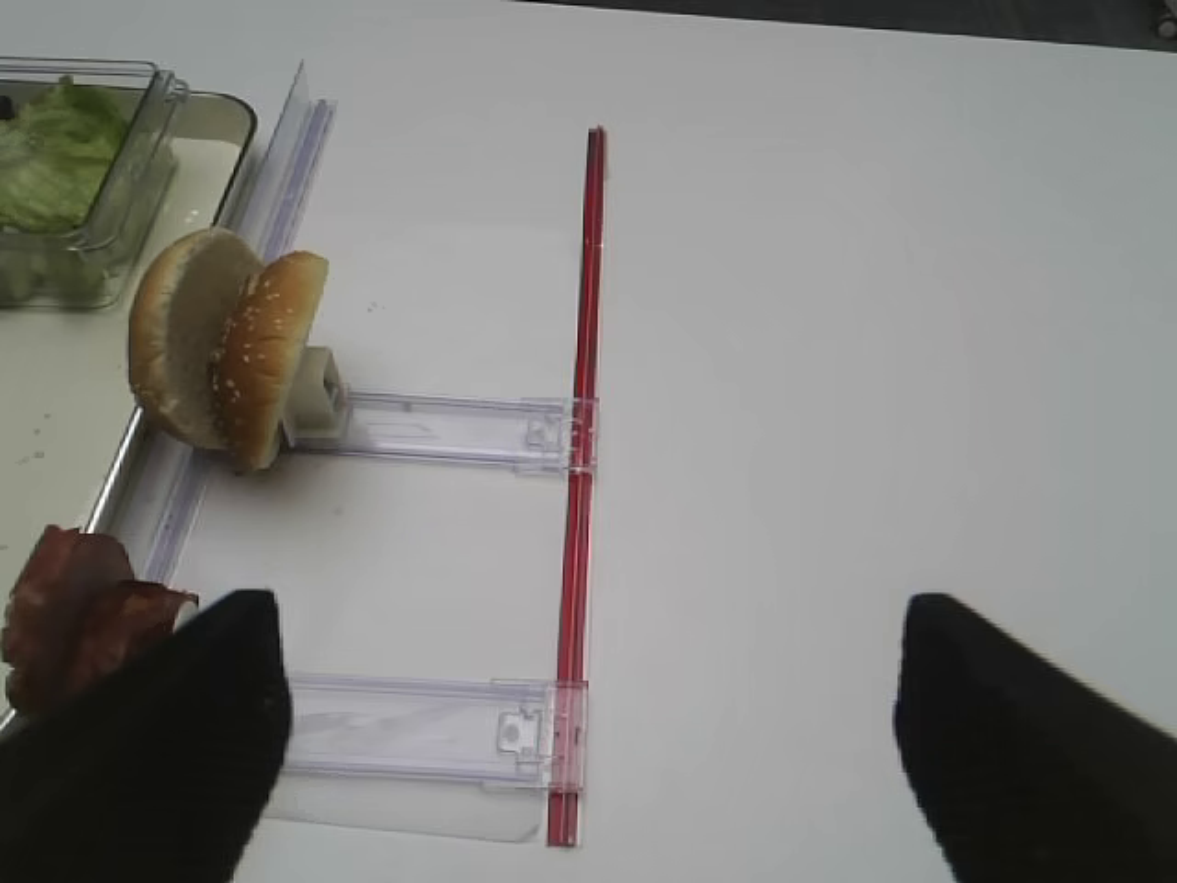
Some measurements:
In a NumPy image array indexed as img[row, col] with row 0 at the top, is the row index of the seeded bun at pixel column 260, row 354 smaller than that of the red strip? Answer: yes
If the red strip and the seeded bun swapped places, would the red strip end up farther right in the picture? Answer: no
Suppose the picture is rotated 270 degrees clockwise. Is the seeded bun then in the bottom or top half? Answer: bottom
